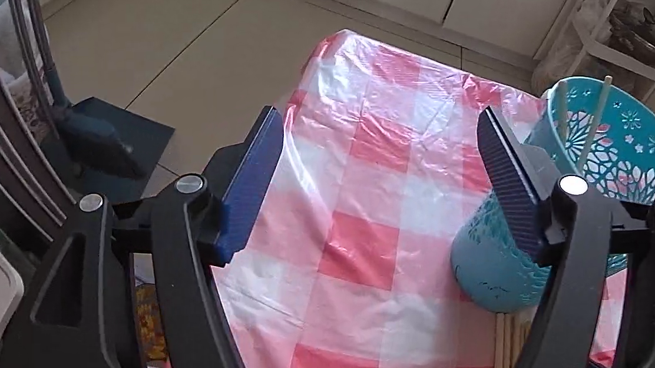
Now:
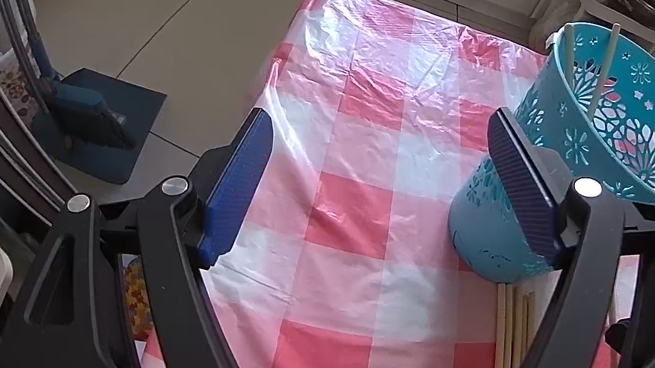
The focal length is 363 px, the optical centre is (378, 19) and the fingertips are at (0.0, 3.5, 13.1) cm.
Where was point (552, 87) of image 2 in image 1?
[545, 139]
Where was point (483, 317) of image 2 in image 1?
[483, 343]
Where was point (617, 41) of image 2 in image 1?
[609, 91]
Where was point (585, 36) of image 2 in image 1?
[578, 89]
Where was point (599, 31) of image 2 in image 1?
[591, 83]
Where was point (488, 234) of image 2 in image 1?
[487, 268]
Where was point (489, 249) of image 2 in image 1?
[488, 282]
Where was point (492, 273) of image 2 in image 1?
[491, 303]
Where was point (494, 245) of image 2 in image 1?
[493, 277]
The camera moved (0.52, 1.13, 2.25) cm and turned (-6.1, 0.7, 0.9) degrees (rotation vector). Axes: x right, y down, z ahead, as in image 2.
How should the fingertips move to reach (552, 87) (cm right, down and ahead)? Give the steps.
Match in image 1: (545, 139)
Lens distortion: too large to triangulate
Estimated depth: about 15.2 cm
Right of the camera: about 8.0 cm
Down from the camera: about 3.1 cm
From the fingertips = (right, down, depth) - fingertips = (8.0, 3.1, 15.2) - (0.0, 3.5, 13.1) = (8.0, -0.4, 2.1) cm
Would closing now pinch that exact spot? no
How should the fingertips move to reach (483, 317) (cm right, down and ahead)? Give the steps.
Match in image 1: (483, 343)
Lens distortion: too large to triangulate
Estimated depth: about 17.6 cm
Right of the camera: about 7.2 cm
Down from the camera: about 20.2 cm
From the fingertips = (right, down, depth) - fingertips = (7.2, 20.2, 17.6) - (0.0, 3.5, 13.1) = (7.2, 16.7, 4.5) cm
Would closing now pinch that exact spot? no
